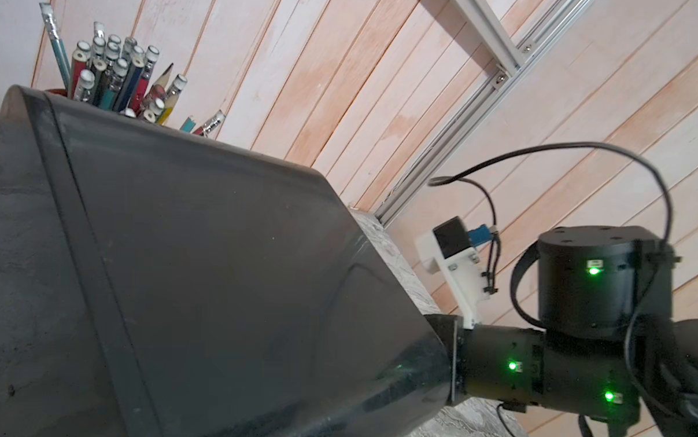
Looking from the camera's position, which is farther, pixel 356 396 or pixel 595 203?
pixel 595 203

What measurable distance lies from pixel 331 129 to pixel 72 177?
22.03 inches

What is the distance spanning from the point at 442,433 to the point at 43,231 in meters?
0.493

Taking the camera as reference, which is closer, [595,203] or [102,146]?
[102,146]

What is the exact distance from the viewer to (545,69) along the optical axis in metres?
0.782

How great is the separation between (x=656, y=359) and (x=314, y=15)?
1.614ft

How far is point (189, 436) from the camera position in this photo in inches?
3.93

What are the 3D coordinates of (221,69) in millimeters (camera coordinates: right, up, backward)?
(-165, 174, -505)

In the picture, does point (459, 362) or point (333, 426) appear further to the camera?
point (459, 362)

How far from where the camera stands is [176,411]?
4.01 inches

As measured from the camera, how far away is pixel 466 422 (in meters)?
0.536

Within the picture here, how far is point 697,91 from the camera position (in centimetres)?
65.9

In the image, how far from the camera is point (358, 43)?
0.604m

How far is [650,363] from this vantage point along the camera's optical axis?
0.241 m

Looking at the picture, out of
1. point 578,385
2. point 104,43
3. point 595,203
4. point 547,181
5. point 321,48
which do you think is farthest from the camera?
point 547,181

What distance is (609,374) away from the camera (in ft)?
0.816

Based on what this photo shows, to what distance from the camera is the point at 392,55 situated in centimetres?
65.1

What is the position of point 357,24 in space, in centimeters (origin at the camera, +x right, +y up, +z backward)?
(0.6, 24.8, -57.9)

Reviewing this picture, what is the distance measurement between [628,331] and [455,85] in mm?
613

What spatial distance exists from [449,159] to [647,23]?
1.141ft

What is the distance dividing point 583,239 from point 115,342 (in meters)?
0.267

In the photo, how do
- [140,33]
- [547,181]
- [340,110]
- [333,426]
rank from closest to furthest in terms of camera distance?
[333,426] → [140,33] → [340,110] → [547,181]

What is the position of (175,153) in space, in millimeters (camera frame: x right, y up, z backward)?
(-85, 29, -186)
